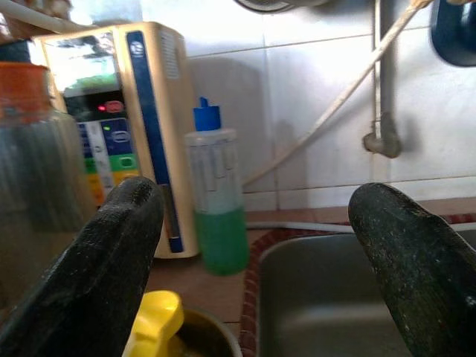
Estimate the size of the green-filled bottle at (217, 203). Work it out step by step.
Physical span ≈ 20.2 cm
Opposite edges: (206, 100), (226, 274)
Apparent span = √((226 − 206)² + (274 − 100)²) = 175 px
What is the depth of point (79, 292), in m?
0.055
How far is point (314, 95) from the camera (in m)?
0.465
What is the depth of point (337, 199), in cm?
50.7
